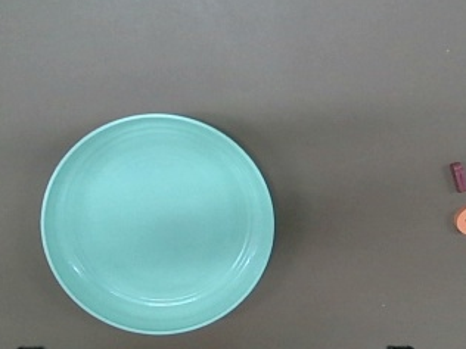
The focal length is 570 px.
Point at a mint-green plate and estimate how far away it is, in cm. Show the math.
Location: (158, 218)
Edges: (42, 224), (273, 224)
Span in pixels = 273 - 42 = 231 px
Actual span: about 19.6 cm
Distance from the camera = focal length * actual span / span in pixels = 570 * 19.6 / 231 = 48.4 cm
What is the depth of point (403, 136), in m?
0.515
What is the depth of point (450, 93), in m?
0.512
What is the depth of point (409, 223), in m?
0.530
